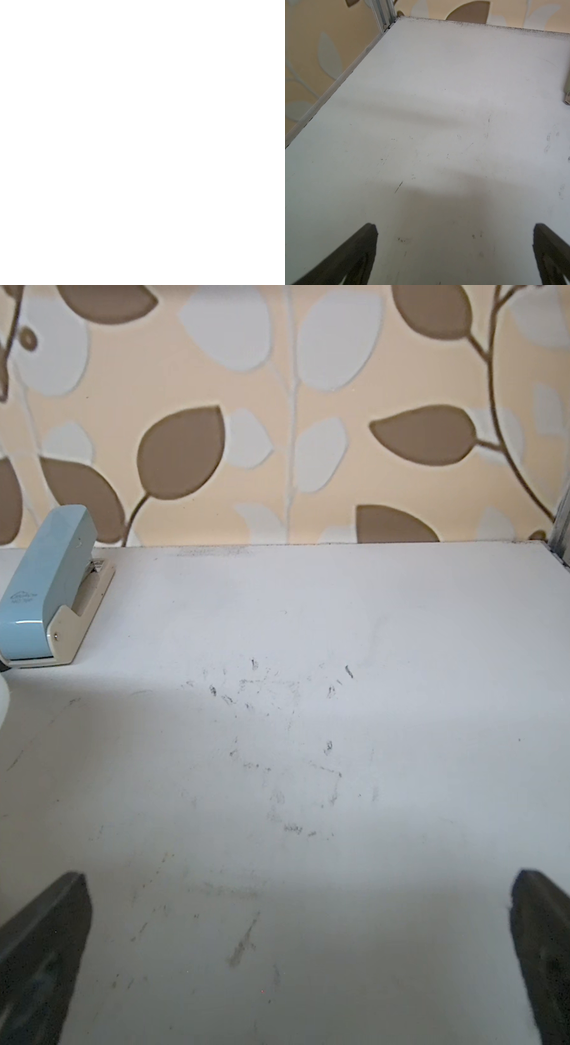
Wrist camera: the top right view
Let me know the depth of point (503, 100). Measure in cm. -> Depth: 20.2 centimeters.
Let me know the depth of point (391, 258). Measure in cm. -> Depth: 13.4 centimeters.
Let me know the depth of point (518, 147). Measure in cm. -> Depth: 16.3 centimeters.
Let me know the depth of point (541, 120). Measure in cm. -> Depth: 17.6 centimeters.
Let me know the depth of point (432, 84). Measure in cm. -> Depth: 24.0 centimeters.
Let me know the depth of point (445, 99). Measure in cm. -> Depth: 21.9 centimeters.
